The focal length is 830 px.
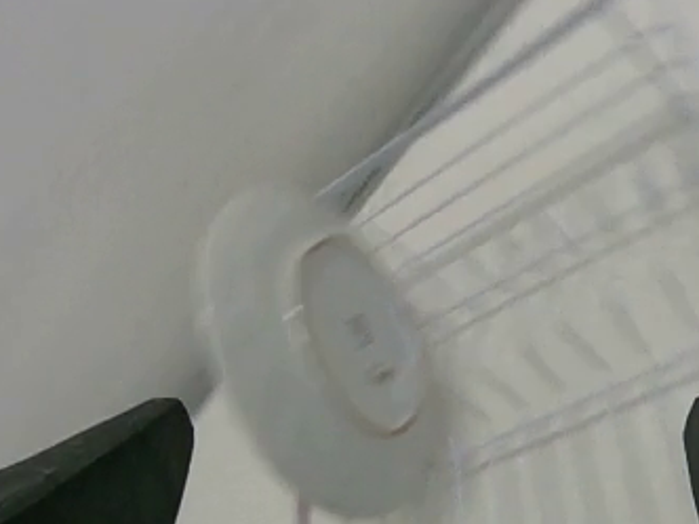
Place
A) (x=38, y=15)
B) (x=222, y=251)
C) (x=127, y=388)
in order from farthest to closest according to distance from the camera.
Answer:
(x=127, y=388), (x=38, y=15), (x=222, y=251)

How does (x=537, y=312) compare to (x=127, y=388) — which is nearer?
(x=537, y=312)

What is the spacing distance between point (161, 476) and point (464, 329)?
48.2cm

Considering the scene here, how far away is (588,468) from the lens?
48.3 cm

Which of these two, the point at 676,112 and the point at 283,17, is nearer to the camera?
the point at 676,112

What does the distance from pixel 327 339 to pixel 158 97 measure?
32.1 cm

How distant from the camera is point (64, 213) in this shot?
0.737 metres

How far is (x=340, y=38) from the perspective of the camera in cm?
73.0

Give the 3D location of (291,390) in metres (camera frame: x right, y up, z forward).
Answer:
(-0.030, -0.069, 0.444)

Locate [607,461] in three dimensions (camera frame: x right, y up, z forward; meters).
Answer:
(0.155, -0.121, 0.476)

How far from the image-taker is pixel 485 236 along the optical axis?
2.061ft

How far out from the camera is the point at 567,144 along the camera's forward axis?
606 millimetres

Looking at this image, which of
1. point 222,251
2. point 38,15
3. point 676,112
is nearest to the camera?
point 222,251

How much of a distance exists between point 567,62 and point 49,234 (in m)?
0.456

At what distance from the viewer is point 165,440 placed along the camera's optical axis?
5.60 inches

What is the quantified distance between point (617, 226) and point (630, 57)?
0.457ft

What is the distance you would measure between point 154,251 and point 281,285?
347 mm

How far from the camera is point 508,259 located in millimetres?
602

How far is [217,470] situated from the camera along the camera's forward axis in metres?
0.762

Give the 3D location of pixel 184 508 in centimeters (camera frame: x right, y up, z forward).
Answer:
(-15.3, -23.0, 77.9)

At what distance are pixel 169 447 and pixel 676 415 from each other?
385mm

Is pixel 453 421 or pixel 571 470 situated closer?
pixel 571 470

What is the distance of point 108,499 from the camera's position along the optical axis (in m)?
0.120
